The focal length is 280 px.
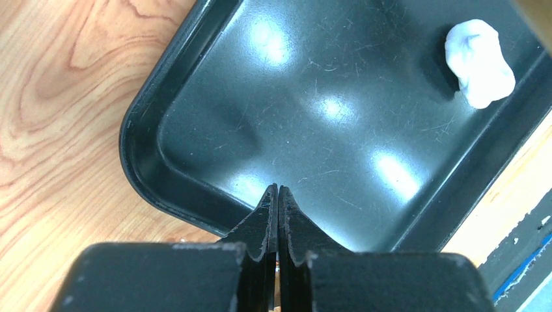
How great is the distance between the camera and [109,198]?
0.156m

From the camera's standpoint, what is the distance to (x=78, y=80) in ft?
0.443

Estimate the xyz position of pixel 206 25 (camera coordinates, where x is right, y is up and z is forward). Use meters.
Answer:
(-0.038, 0.067, 0.141)

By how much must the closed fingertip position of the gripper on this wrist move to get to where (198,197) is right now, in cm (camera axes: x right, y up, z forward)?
(-4.7, -0.6, 1.6)

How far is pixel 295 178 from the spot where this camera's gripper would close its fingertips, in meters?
0.041

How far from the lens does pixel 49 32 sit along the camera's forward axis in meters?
0.126

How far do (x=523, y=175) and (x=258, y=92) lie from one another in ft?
0.899

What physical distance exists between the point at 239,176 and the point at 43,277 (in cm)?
12.4

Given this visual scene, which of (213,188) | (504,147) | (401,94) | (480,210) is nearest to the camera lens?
(213,188)

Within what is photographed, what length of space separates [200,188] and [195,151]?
2.3 cm

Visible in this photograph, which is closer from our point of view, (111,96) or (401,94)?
(111,96)

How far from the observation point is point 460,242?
269mm

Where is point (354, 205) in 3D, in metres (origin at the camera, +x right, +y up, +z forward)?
(0.055, -0.035, 0.212)

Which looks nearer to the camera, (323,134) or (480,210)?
(323,134)

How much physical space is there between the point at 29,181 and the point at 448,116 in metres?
0.270

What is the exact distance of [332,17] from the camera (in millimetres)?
163

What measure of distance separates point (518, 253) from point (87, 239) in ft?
1.332

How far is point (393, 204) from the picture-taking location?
0.225 m

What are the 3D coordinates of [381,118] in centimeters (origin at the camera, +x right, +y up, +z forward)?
(7.0, 2.8, 19.5)

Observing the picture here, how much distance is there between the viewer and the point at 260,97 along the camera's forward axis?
16.5cm

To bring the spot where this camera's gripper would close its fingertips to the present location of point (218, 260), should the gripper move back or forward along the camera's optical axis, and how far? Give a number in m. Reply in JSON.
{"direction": "back", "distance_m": 0.117}

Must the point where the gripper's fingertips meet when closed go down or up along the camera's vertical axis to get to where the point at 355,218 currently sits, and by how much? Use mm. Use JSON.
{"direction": "down", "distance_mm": 29}

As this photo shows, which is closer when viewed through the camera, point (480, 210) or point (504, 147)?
point (504, 147)

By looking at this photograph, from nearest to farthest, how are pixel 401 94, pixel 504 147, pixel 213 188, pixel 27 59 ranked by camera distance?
pixel 27 59 → pixel 213 188 → pixel 401 94 → pixel 504 147

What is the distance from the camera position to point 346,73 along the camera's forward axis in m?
0.177

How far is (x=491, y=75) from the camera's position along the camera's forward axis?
0.594 feet

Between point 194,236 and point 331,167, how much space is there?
3.98 inches
